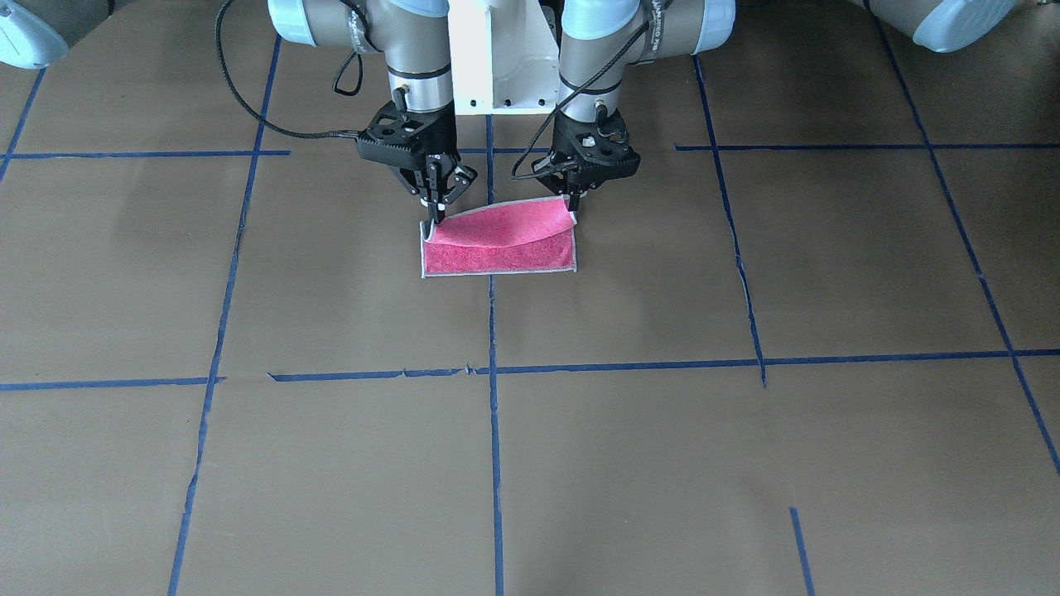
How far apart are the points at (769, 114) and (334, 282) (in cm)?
82.9
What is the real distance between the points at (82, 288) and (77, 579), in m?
0.409
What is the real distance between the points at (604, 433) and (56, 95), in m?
1.101
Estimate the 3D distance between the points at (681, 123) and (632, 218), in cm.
22.5
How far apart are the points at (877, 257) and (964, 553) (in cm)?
44.6
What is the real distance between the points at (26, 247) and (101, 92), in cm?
31.6
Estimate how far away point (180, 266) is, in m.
0.883
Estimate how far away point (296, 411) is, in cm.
79.9
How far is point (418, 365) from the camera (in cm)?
83.5
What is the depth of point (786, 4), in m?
1.182
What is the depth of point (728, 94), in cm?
107.0
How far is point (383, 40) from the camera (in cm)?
62.6
